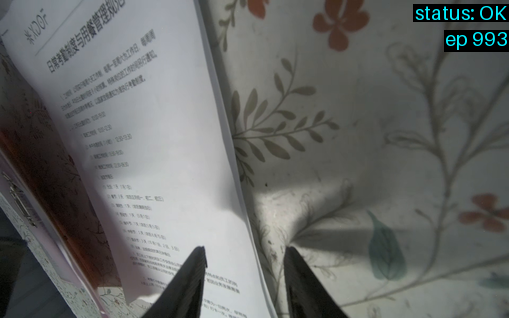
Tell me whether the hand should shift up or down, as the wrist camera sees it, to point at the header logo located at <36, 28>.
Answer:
Up
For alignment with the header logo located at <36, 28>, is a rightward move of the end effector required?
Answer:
No
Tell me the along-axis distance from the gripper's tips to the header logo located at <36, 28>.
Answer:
10.6 centimetres
